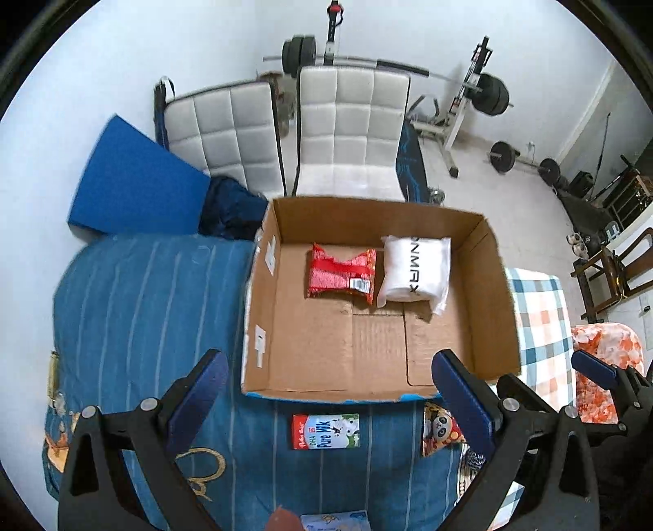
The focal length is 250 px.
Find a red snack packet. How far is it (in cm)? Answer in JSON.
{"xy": [340, 273], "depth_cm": 36.2}
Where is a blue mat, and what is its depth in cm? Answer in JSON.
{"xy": [130, 188], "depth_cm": 46.4}
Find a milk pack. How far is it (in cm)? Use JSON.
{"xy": [325, 431], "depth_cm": 28.1}
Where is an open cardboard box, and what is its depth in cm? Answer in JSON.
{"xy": [496, 294], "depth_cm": 31.1}
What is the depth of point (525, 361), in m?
0.341
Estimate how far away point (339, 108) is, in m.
0.752
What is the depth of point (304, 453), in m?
0.287
